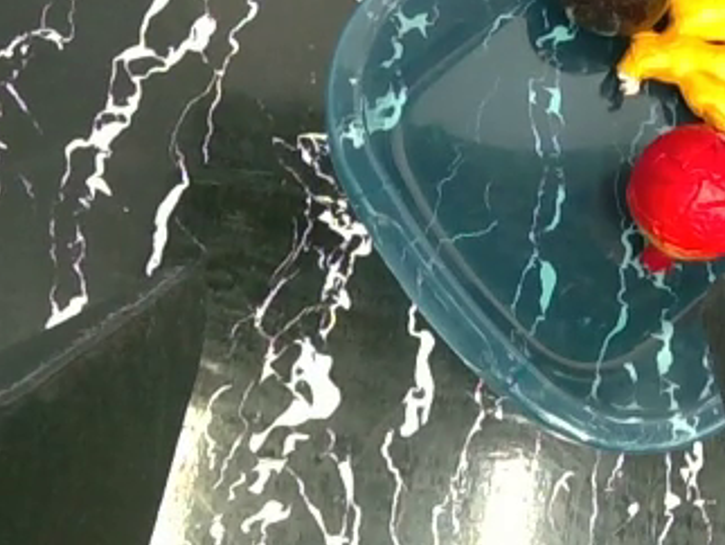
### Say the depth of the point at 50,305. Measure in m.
0.451 m.

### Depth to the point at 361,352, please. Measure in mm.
452 mm.

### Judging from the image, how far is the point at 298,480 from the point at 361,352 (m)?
0.068 m.

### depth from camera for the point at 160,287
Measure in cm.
13.5 cm.

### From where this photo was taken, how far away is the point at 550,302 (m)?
0.456 m.

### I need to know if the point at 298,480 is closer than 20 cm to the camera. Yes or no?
No.

